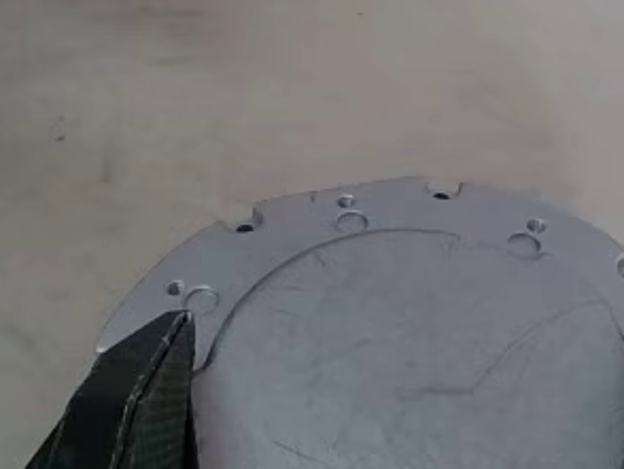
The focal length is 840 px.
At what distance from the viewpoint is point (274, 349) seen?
10.3 cm

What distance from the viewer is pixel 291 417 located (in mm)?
97

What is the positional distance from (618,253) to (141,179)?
0.093m

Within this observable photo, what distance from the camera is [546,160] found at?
0.170m

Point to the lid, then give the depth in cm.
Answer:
[421,423], 9.6 cm

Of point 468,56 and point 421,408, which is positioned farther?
point 468,56

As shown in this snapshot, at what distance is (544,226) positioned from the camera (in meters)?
0.120

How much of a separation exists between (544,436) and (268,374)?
3.3cm

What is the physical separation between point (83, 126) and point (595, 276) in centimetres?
11.1

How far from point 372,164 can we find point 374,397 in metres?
0.079

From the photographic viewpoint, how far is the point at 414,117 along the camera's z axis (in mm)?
178

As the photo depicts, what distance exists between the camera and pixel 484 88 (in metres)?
0.184

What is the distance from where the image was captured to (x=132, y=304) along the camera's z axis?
11.2 centimetres

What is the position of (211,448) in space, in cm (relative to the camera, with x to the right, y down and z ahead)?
(-1.1, 2.4, 9.5)

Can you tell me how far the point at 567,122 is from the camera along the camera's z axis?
17.6 centimetres

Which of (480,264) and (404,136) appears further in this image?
(404,136)

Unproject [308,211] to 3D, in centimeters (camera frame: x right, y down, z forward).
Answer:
(0.0, -0.4, 12.2)
